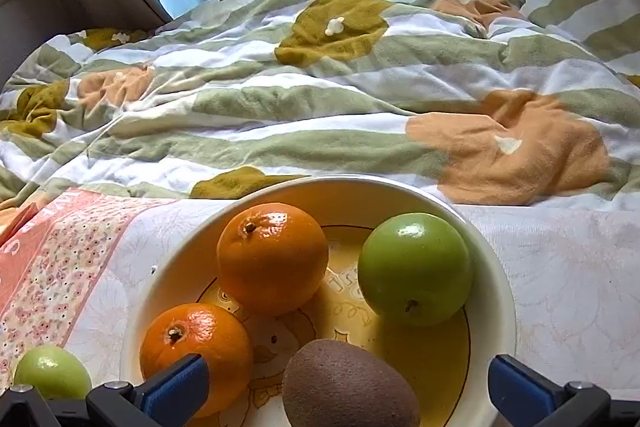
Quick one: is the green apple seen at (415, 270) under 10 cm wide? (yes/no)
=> yes
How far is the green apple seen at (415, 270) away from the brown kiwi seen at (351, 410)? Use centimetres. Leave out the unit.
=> 6.8
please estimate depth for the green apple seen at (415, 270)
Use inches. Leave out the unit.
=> 7.6
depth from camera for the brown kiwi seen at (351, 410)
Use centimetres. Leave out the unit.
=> 16.6
